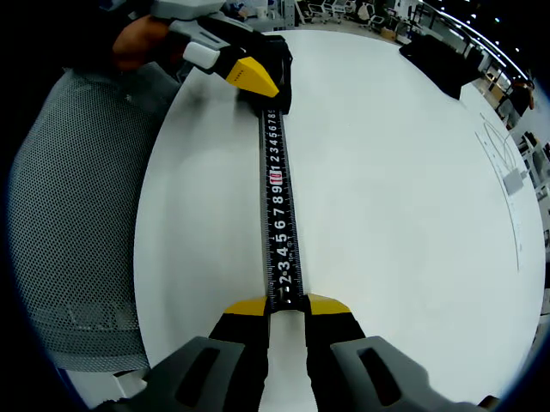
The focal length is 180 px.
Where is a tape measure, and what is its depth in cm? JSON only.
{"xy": [281, 252], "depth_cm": 12.6}
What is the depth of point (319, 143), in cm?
17.2
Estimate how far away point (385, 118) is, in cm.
18.7
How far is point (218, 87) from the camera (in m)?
0.22
